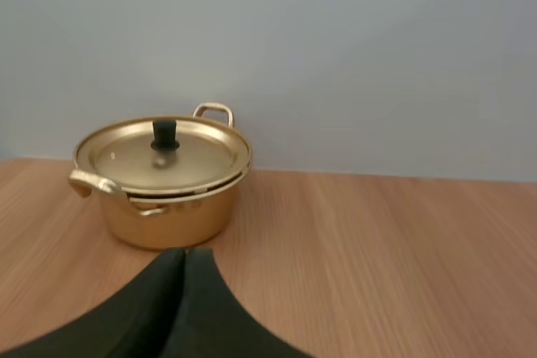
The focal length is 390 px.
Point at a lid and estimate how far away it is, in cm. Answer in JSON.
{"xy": [153, 156], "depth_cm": 36.4}
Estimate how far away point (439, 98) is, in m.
0.449
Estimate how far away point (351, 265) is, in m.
0.343
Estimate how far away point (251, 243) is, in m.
0.369
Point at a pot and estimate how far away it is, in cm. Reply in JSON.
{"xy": [164, 176], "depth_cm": 32.9}
